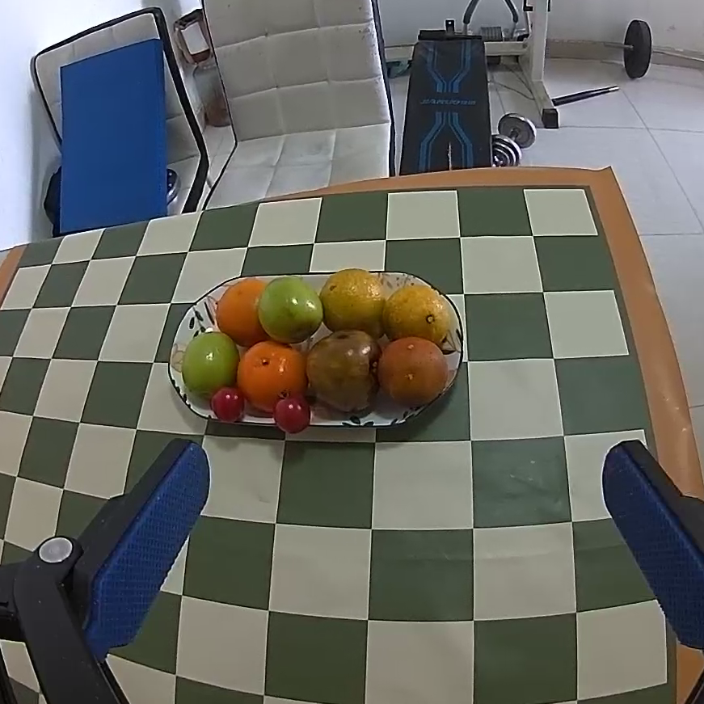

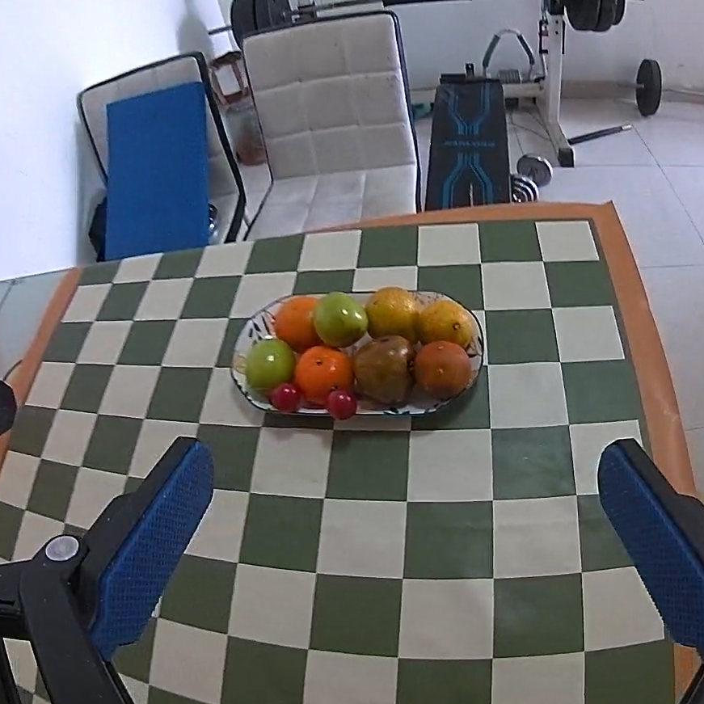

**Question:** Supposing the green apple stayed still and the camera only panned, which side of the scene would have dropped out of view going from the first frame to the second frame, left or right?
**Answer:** Right.

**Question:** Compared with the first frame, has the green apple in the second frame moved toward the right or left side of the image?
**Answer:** Right.

